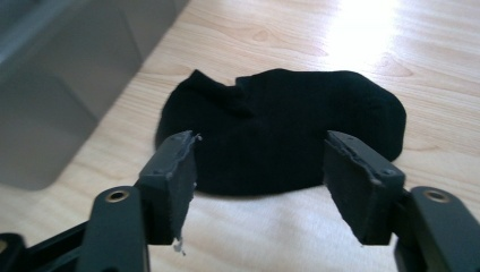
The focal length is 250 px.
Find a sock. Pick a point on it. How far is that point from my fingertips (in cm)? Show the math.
Where the fingertips would meet: at (258, 154), depth ~ 11.2 cm
Sock: at (283, 124), depth ~ 16.0 cm
Forward = object depth - fingertip depth = 16.0 - 11.2 = 4.8 cm
Right of the fingertips ~ 2.0 cm
Down from the fingertips ~ -1.6 cm
Straight-line distance = sqrt(forward**2 + right**2 + down**2) = sqrt(4.8**2 + 2.0**2 + (-1.6)**2) = 5.4 cm
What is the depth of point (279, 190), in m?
0.146
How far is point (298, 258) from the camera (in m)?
0.131
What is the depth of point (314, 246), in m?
0.134
